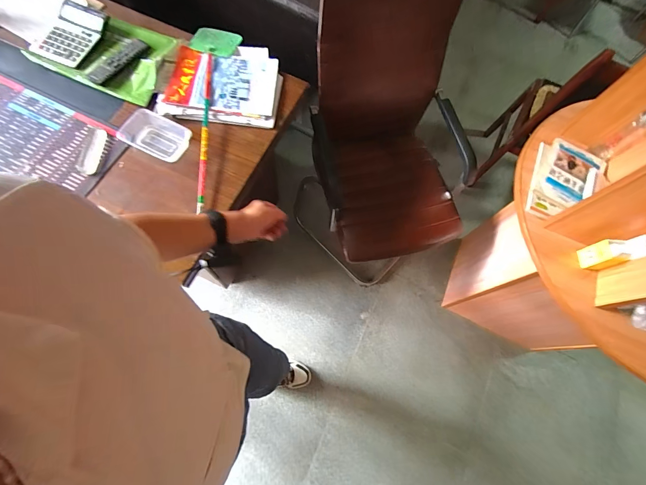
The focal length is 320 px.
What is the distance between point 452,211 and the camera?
1168 mm

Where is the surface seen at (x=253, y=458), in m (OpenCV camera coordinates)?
(-0.268, 0.825, 1.209)

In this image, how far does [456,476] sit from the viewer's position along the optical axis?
1.26 m

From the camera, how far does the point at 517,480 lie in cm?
124.8

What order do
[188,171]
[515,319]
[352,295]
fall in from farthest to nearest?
1. [352,295]
2. [515,319]
3. [188,171]

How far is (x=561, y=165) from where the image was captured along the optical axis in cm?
82.4

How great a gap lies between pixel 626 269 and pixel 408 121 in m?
0.84

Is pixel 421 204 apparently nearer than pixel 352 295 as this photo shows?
Yes

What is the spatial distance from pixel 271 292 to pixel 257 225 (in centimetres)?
86.8

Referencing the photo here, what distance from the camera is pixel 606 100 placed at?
0.76 meters

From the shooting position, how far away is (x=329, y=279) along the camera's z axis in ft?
5.02

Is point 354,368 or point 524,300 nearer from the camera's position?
point 524,300

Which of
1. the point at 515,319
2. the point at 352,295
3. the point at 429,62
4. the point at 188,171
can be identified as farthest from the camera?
the point at 352,295

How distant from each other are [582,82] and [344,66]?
2.520 feet

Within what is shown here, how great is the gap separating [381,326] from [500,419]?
0.63 m

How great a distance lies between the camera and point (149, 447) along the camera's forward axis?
232 mm

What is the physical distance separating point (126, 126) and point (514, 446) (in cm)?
182.3

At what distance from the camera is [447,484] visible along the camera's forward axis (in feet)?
4.09

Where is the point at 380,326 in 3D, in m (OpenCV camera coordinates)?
(0.266, 0.385, 1.450)

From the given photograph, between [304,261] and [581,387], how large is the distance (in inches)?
53.12

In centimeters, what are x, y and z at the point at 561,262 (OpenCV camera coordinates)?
(58.3, 5.0, 77.4)

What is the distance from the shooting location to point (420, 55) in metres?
1.02
